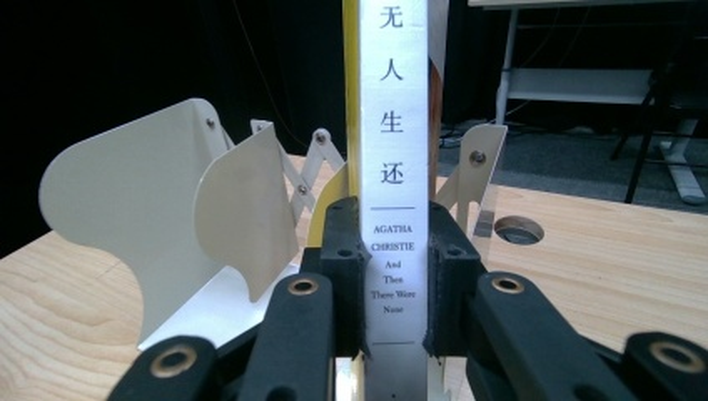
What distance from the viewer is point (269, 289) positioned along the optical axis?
34.4 centimetres

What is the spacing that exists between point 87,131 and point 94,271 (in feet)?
2.80

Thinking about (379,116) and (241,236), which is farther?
(241,236)

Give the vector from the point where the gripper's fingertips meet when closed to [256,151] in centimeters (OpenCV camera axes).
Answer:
(-8.4, -4.5, 17.1)

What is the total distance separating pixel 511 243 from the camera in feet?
1.25

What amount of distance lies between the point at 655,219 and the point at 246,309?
425mm

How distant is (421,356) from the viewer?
8.3 centimetres

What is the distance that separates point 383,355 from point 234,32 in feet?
5.06

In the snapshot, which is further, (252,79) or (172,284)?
(252,79)

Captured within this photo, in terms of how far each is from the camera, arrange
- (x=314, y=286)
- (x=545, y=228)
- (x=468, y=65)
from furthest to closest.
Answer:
(x=468, y=65) > (x=545, y=228) > (x=314, y=286)

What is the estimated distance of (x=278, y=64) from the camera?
5.328 ft

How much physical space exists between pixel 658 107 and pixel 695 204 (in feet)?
1.25

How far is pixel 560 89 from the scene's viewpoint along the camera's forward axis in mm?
1591

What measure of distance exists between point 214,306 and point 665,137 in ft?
6.58

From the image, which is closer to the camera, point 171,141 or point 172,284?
point 171,141

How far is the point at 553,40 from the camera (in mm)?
1625

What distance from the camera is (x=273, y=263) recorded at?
335 mm

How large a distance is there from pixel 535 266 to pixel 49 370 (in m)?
0.43

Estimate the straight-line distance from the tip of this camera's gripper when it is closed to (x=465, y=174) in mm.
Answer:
137

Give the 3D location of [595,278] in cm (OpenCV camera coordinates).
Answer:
(21.6, 7.0, 32.2)

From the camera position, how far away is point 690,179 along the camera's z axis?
1.37 meters

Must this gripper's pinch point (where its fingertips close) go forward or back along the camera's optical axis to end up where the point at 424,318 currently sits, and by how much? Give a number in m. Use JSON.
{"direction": "back", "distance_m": 0.030}

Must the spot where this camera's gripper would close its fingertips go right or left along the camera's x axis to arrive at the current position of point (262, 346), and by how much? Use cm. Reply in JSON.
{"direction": "left", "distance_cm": 2.2}

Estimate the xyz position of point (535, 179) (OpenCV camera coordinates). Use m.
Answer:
(0.790, -0.089, 1.573)

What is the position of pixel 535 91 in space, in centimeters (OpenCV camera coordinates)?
(81.9, -49.2, 162.8)

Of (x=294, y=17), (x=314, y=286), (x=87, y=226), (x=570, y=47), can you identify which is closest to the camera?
(x=314, y=286)

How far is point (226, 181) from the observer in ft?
0.86
